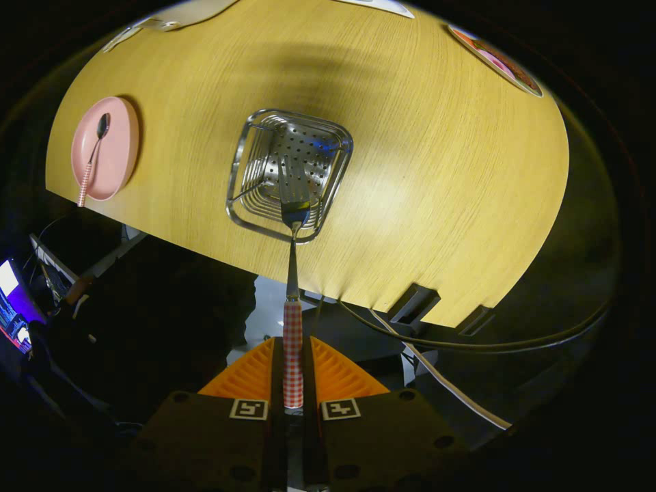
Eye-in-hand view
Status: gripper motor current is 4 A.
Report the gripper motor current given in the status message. 4 A
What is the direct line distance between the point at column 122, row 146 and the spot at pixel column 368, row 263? 413 mm
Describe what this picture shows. A gripper with orange fingers holds a fork with a checkered handle over a metal basket on a wooden table, with a spoon resting on a pink dish to the left.
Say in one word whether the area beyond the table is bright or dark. Dark
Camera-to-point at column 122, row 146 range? 189 mm
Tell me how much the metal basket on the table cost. Can't tell from the photo.
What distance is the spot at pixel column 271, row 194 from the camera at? 237 mm
